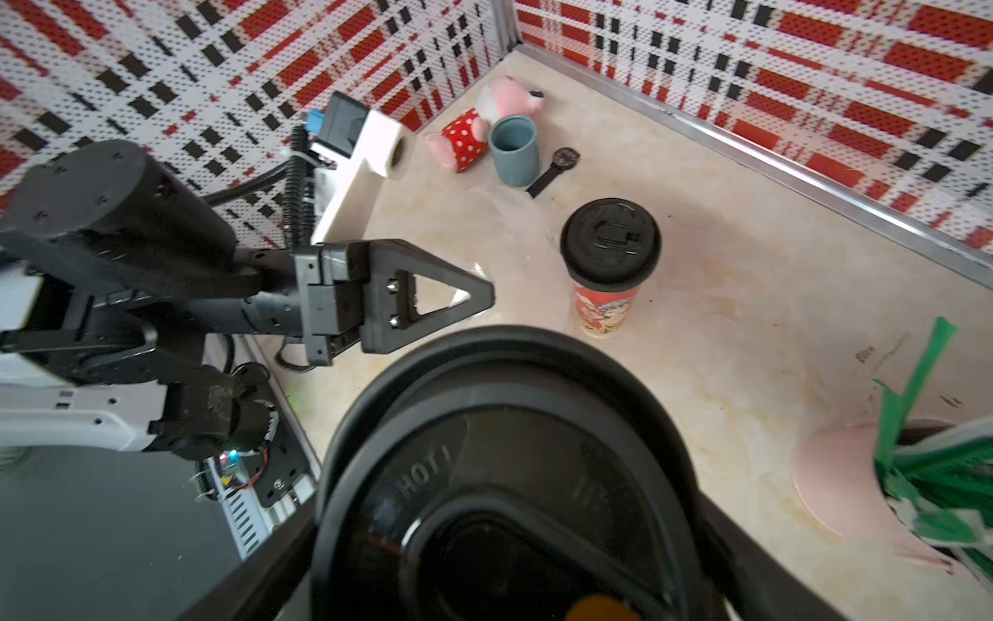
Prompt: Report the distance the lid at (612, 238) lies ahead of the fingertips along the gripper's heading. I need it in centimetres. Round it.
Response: That'd be 23 centimetres.

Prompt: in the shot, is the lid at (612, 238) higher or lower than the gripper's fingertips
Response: The lid at (612, 238) is higher in the shot.

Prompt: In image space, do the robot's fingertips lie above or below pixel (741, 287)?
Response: The robot's fingertips appear below pixel (741, 287) in the shot.

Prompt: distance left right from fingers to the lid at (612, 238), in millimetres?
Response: That's 95 millimetres right.

